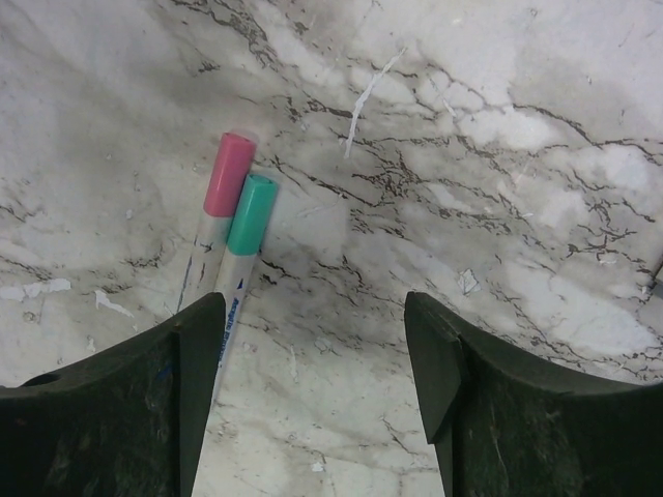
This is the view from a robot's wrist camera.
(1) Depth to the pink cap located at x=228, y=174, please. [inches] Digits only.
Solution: 5.9
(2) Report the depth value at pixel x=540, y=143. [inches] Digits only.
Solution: 5.9
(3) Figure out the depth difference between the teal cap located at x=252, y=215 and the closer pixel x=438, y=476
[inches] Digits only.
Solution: 2.0
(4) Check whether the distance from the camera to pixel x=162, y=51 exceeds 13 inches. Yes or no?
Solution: No
